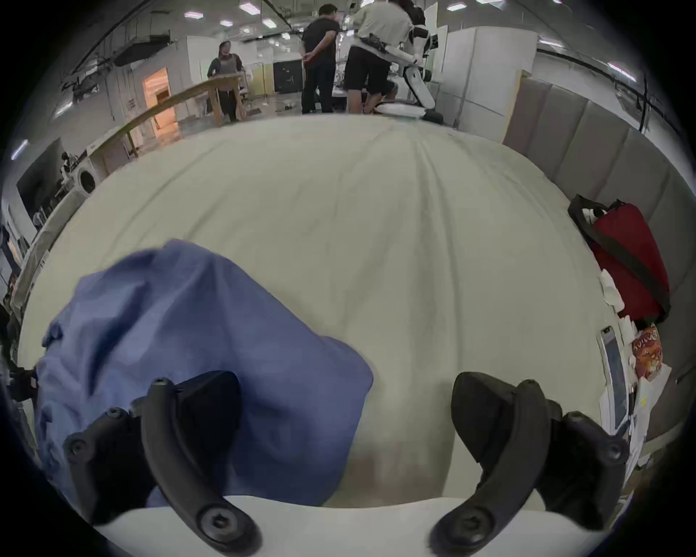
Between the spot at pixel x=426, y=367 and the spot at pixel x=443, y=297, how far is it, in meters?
0.051
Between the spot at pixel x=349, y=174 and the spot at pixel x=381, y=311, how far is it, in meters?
0.184
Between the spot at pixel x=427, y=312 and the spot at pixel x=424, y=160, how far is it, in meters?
0.277
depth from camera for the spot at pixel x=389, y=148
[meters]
0.307
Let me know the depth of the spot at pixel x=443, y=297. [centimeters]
13.2
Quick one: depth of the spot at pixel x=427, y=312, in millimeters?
126
